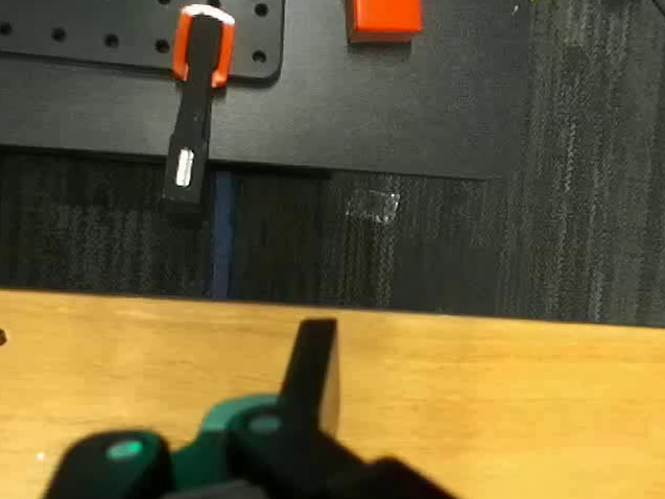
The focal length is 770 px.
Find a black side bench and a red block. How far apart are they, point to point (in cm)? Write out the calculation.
Black side bench: pixel (55, 101), depth ≈ 41.0 cm
Red block: pixel (383, 0), depth ≈ 42.7 cm
Difference in the image plane ≈ 18.5 cm
Depth difference = 42.7 − 41.0 = 1.7 cm
Distance = √(difference in the image plane² + depth difference²) = √(18.5² + 1.7²) = 18.6 cm
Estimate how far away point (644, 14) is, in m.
1.35
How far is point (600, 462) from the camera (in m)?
0.50
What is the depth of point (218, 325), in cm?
43.6
